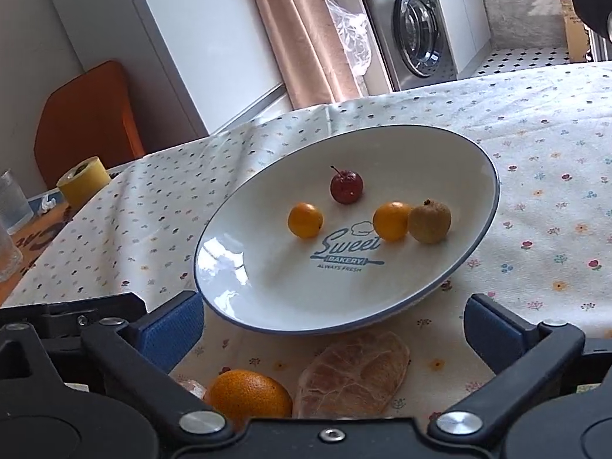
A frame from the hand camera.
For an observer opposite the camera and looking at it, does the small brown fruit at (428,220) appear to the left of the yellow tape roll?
Yes
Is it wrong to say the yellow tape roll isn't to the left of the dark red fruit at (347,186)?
Yes
